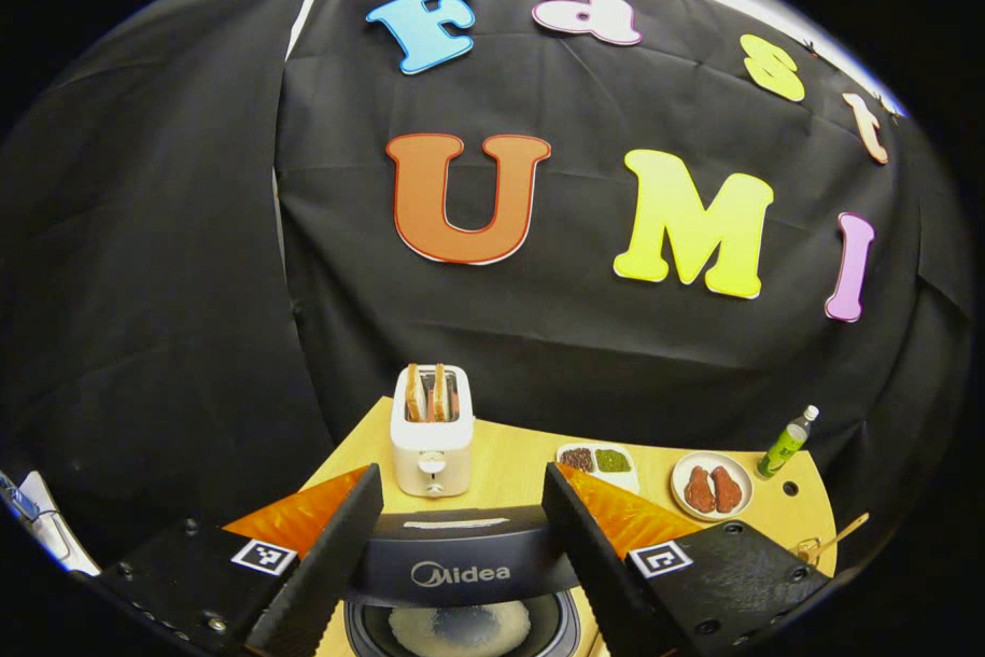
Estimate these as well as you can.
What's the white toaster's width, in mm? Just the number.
111

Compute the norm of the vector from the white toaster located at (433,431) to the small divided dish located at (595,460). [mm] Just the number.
328

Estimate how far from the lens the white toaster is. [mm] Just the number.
422

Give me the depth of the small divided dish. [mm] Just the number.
556

